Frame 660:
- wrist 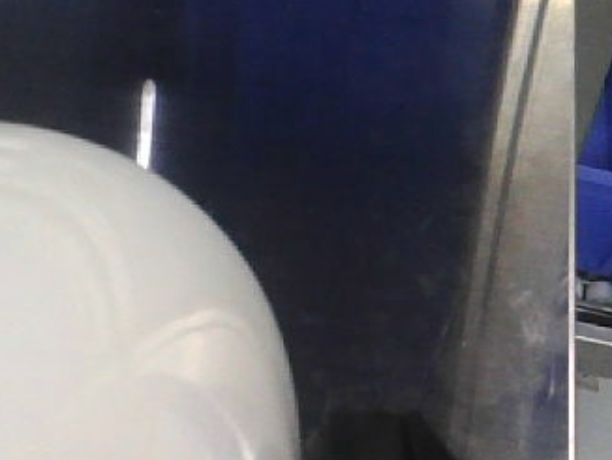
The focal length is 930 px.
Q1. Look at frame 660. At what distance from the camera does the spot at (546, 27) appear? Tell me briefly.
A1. Looks like 0.441 m.

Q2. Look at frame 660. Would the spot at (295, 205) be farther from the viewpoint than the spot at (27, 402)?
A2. Yes

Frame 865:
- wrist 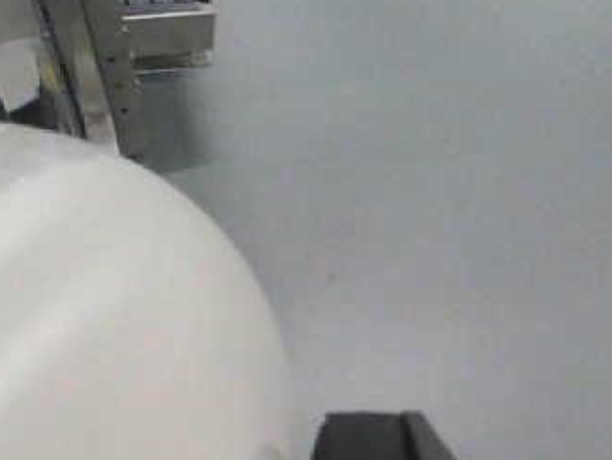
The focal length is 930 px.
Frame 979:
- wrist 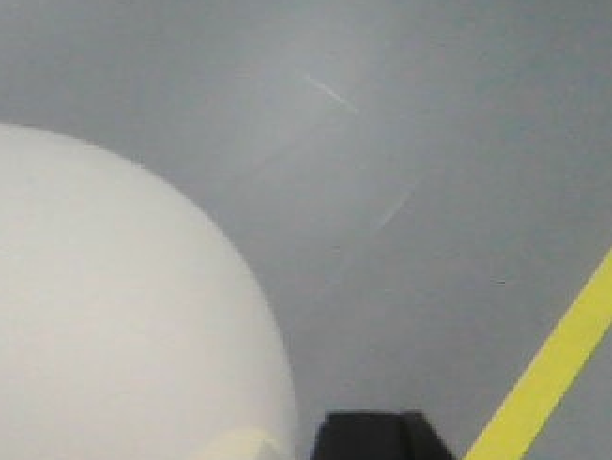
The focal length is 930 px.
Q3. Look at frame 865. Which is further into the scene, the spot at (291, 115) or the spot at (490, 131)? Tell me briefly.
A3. The spot at (490, 131), by depth.

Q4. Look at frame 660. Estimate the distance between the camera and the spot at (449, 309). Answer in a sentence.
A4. Its depth is about 0.341 m.

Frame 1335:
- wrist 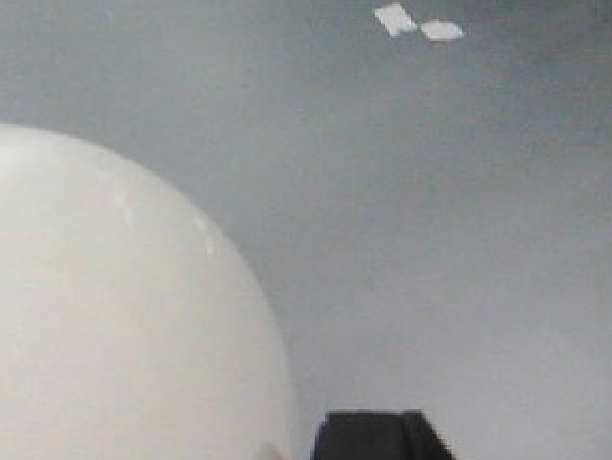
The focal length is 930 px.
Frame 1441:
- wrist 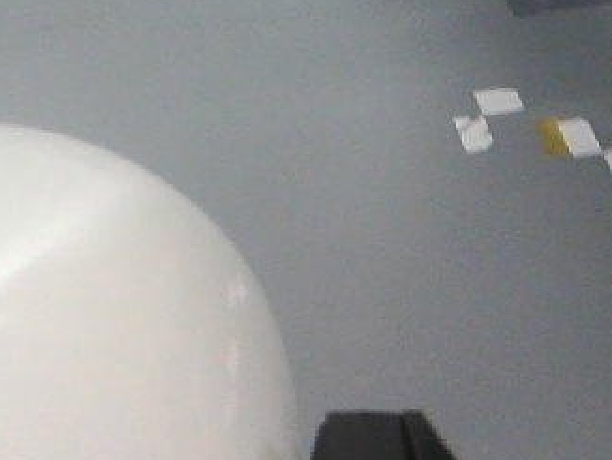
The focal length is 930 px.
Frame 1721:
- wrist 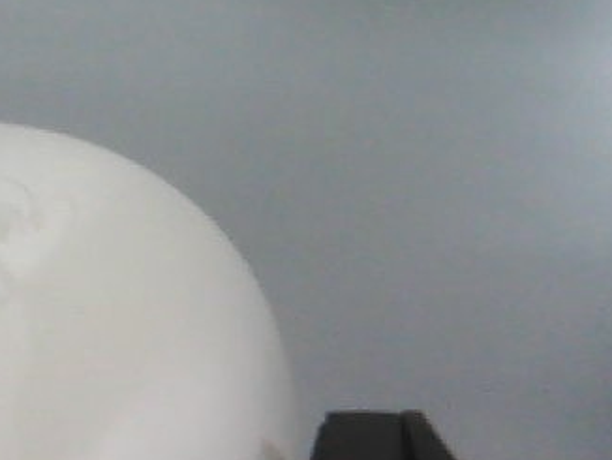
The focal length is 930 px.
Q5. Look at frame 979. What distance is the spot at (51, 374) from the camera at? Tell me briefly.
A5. Around 0.086 m.

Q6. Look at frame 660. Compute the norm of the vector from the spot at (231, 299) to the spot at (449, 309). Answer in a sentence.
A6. My estimate is 0.235 m.

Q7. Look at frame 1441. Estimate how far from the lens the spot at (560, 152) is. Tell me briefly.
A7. Around 1.386 m.

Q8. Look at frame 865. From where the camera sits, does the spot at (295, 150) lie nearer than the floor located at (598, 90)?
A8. Yes

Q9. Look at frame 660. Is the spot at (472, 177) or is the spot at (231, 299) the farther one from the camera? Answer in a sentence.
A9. The farther one is the spot at (472, 177).

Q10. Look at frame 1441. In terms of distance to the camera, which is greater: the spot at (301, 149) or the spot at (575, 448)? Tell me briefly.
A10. Probably the spot at (301, 149).

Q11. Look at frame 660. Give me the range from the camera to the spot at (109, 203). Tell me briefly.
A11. 0.111 m or so.

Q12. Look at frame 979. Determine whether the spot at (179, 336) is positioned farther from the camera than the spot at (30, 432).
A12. Yes

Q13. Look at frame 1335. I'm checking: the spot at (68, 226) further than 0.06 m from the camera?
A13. Yes

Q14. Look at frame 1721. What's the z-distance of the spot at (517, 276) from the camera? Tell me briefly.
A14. Depth: 1.214 m.

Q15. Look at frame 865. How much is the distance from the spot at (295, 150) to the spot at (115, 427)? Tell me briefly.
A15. Roughly 1.115 m in a straight line.

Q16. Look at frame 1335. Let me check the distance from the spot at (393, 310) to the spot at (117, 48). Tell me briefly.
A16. Estimated: 0.673 m.

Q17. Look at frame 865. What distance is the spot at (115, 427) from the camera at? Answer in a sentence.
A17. The spot at (115, 427) sits about 0.085 m away.

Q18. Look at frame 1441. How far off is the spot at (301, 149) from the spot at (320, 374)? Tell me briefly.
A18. About 0.383 m, straight-line.

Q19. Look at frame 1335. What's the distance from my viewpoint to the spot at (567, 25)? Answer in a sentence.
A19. It's 1.509 m away.

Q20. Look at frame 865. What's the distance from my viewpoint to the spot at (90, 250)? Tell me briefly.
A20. Maybe 0.101 m.

